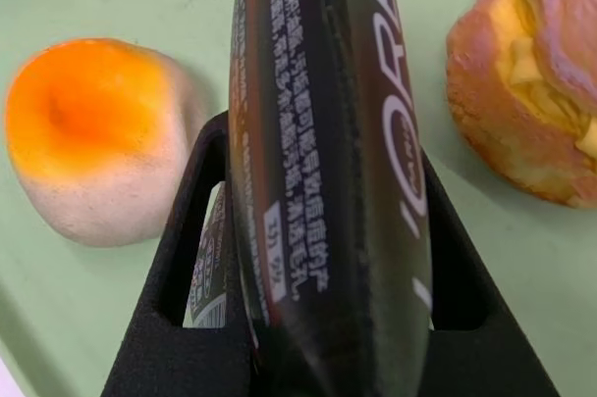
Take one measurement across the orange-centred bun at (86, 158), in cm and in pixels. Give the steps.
Physical span ≈ 5.8 cm
Edge pixels: (59, 232), (130, 44)
Span in the image = sqrt((130 - 59)^2 + (232 - 44)^2) = 201 px
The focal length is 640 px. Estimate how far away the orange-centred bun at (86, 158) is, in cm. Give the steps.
Depth = focal length * physical span / span in the image = 640 * 5.8 / 201 = 18.5 cm
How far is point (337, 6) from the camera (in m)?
0.07
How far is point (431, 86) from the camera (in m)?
0.20
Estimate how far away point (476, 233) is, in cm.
17.3
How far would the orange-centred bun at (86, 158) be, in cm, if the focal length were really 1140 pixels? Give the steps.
Depth = focal length * physical span / span in the image = 1140 * 5.8 / 201 = 32.9 cm
